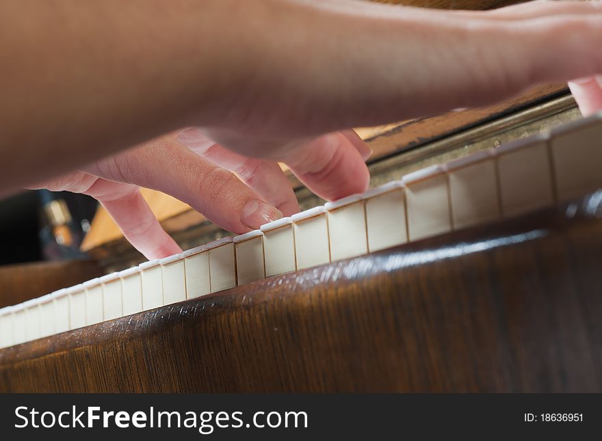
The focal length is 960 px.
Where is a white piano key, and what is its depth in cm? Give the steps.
Position in the image: (525, 176)
Endpoints: (522, 213), (526, 138)
Size in pixels = sqrt((526 - 522)^2 + (213 - 138)^2) = 75 px
True size: about 2.1 cm
Distance = focal length * true size / size in pixels = 960 * 2.1 / 75 = 26.9 cm
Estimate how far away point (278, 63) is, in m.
0.26
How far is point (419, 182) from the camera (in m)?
0.29
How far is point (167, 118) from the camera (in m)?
0.26
